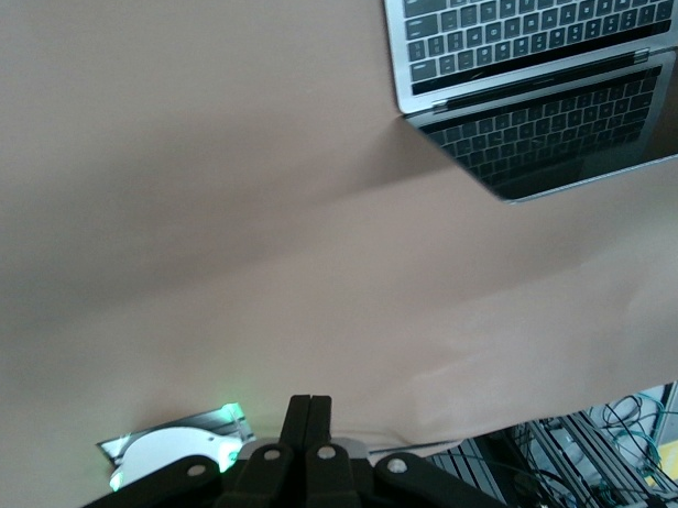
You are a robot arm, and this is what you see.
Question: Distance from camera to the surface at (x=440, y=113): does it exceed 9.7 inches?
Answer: yes

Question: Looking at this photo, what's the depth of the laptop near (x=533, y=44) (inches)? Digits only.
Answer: 16

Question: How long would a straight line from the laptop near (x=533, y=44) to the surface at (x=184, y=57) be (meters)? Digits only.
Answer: 0.33

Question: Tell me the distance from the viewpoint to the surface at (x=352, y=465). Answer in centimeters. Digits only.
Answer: 12

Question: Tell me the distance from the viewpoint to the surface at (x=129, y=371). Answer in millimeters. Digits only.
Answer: 519

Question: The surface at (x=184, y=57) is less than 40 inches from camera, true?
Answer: yes

